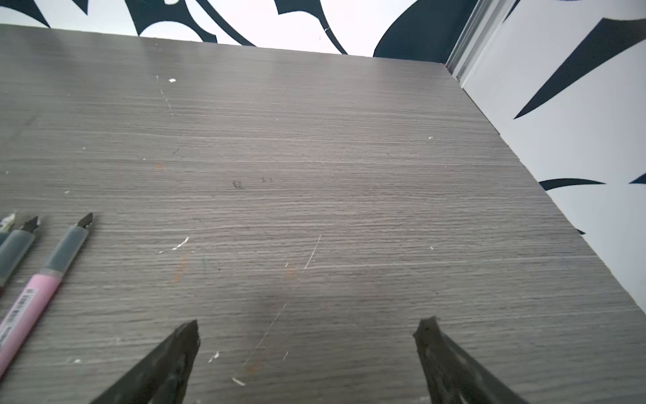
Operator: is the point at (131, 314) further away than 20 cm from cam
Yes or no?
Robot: No
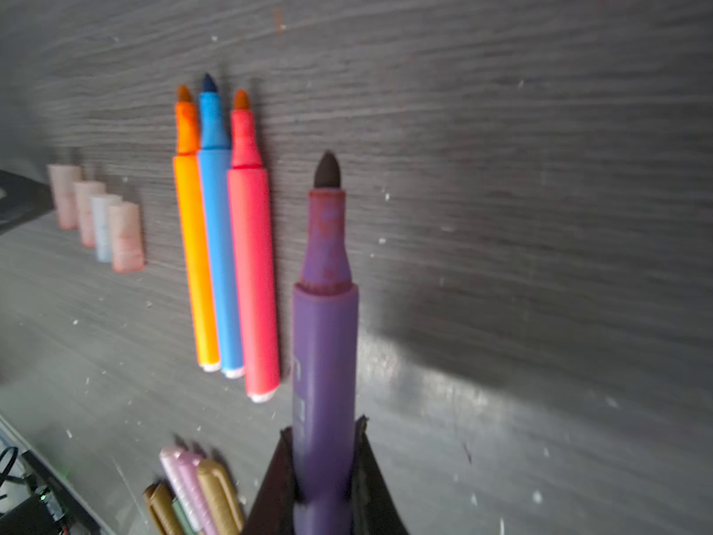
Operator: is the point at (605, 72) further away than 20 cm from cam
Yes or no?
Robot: No
